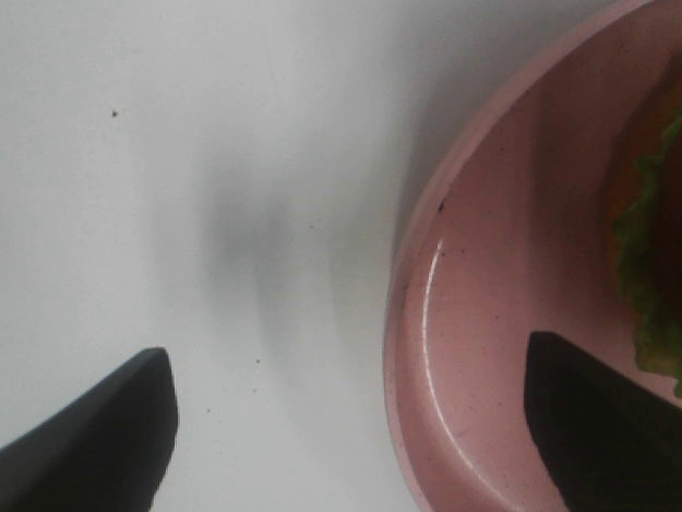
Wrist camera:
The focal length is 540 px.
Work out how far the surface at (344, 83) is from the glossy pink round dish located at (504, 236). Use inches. ~2.6 inches
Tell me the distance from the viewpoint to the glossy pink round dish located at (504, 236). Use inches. ~6.6 inches
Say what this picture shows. A close view from a gripper camera shows part of a pink round dish holding an orange-brown item with a green ruffled edge, on a pale surface.
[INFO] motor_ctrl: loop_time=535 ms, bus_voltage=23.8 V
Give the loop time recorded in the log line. 535 ms
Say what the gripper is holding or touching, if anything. Nothing that can be seen
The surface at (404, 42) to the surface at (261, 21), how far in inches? ~1.6 inches
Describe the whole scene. A glossy pink dish sits on a whitish surface marked with small dark specks, and it is cut off by the right side of the photo. Inside it is an orange-brown item with a ruffled green edge, only partly in view. Two dark, blurry gripper fingers reach in from the lower left and lower right corners.
